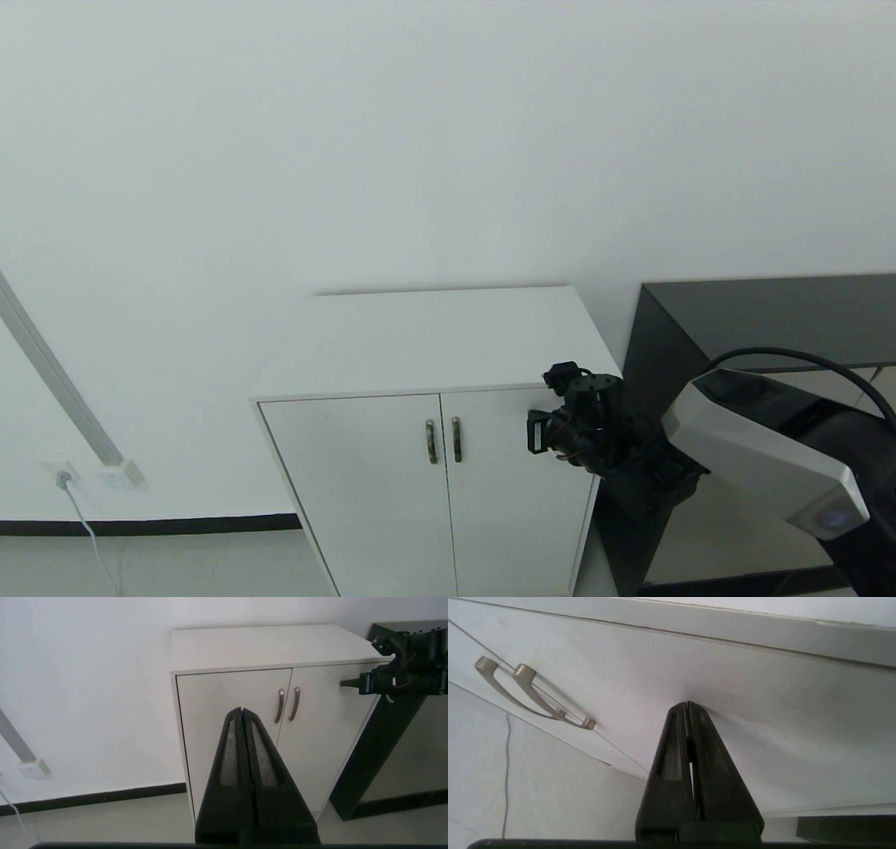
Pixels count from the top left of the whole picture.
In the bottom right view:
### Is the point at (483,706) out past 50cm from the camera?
yes

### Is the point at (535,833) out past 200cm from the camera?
no

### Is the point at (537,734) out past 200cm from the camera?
no

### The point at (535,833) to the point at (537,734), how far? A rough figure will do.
about 43cm

